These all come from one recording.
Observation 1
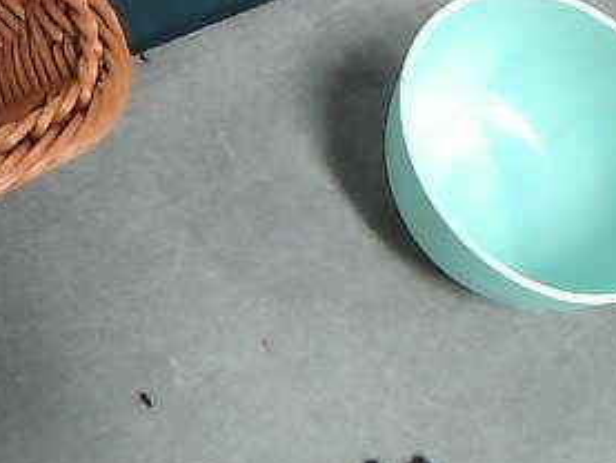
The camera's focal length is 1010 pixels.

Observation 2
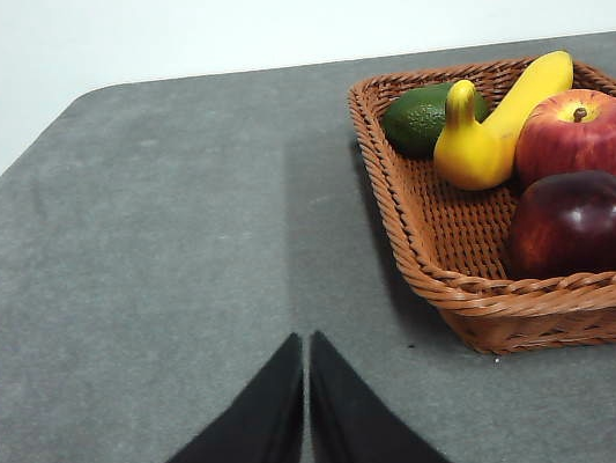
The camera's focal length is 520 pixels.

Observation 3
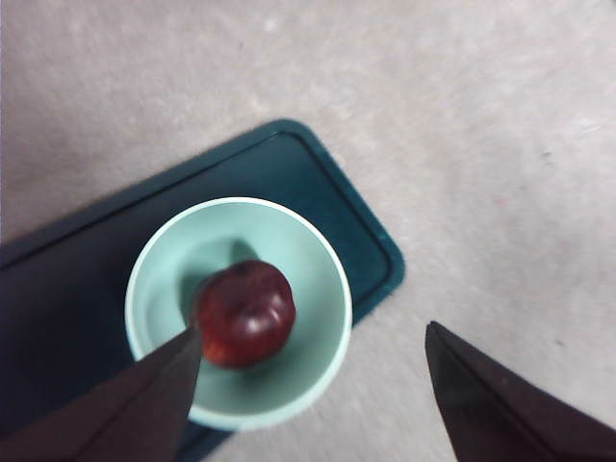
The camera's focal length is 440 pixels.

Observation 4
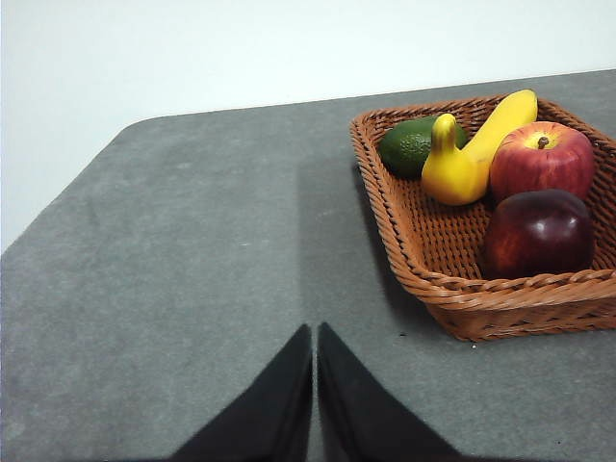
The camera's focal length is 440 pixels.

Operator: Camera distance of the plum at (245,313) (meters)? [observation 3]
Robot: Depth: 0.230 m.
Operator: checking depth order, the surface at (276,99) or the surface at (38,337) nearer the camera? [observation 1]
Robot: It's the surface at (38,337).
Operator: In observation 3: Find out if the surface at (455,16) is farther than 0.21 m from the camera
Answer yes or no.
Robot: yes
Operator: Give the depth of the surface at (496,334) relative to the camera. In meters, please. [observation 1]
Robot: It's about 0.368 m away.
